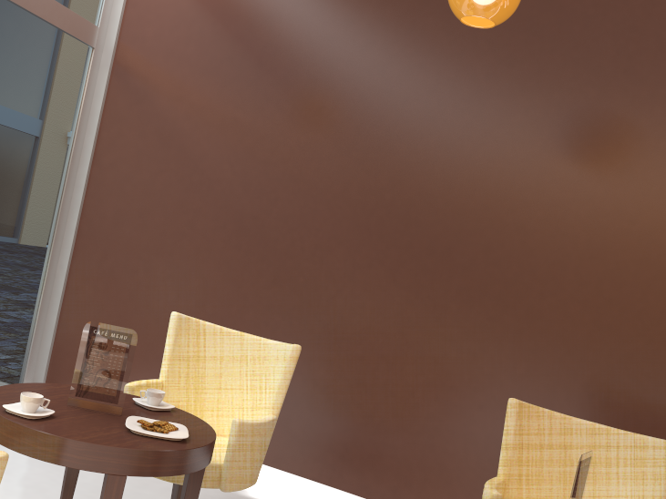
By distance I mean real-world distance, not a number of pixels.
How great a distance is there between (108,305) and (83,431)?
2769mm

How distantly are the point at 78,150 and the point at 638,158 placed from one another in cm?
353

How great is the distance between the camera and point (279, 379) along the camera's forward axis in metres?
3.77

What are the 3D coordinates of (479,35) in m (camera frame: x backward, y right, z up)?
(-4.79, 0.85, 1.25)

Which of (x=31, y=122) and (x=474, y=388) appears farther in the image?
(x=31, y=122)

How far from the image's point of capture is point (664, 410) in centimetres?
415

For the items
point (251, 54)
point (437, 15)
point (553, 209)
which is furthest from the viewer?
point (251, 54)

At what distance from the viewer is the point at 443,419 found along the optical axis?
15.2 ft

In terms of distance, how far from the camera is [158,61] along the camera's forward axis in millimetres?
5429

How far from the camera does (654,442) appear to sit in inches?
135

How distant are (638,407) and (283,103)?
2727mm

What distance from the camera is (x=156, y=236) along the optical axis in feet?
17.5

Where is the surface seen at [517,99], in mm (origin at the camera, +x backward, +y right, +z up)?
(-4666, 1039, 847)

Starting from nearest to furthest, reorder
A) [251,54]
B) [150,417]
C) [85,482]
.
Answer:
[150,417], [85,482], [251,54]

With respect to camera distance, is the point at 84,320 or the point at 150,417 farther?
the point at 84,320

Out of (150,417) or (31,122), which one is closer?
(150,417)

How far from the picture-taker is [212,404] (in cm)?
403

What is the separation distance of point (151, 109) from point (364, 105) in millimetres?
1480

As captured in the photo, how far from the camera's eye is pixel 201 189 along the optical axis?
5.27 m

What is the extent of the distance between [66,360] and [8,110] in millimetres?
1745

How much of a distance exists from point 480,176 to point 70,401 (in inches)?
106

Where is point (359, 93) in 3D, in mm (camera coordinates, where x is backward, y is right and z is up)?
(-5005, 160, 958)

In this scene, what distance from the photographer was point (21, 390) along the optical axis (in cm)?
309
